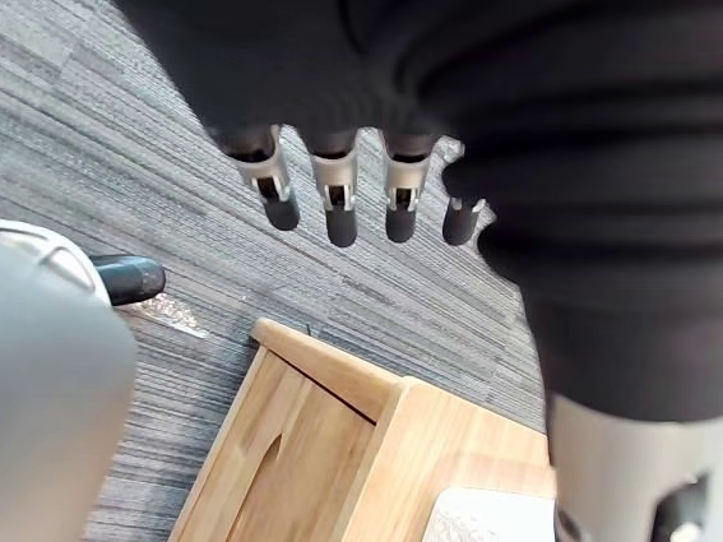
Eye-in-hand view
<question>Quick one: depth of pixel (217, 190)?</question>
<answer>~572 millimetres</answer>
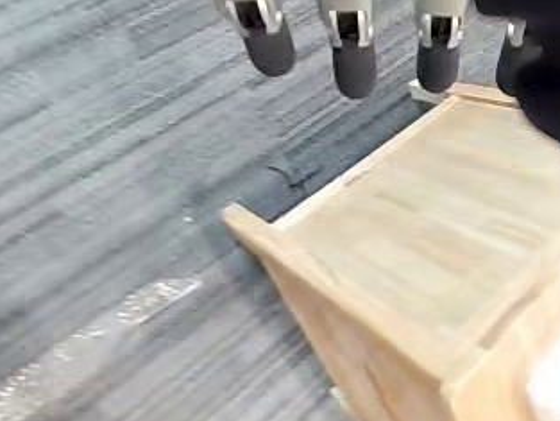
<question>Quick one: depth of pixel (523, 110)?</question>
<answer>~65 millimetres</answer>
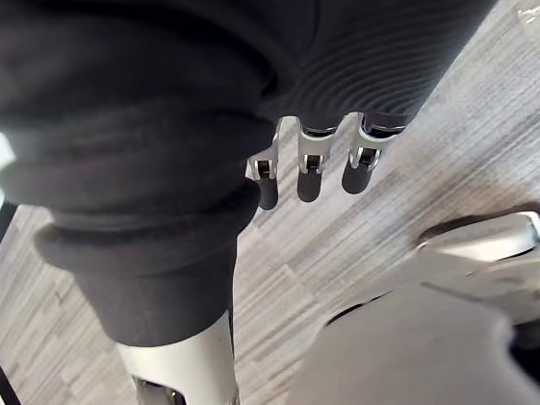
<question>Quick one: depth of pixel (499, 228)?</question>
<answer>~441 millimetres</answer>
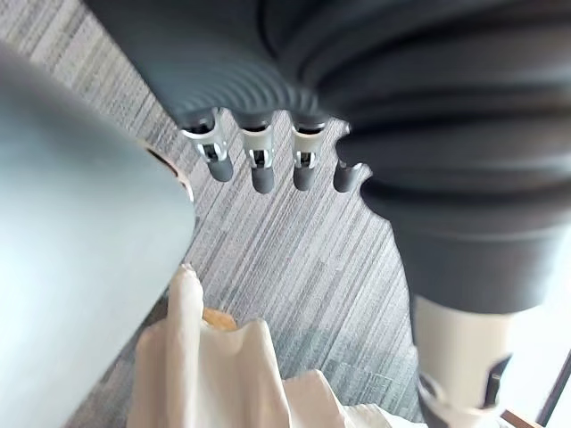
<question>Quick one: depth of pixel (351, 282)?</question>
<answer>~782 millimetres</answer>
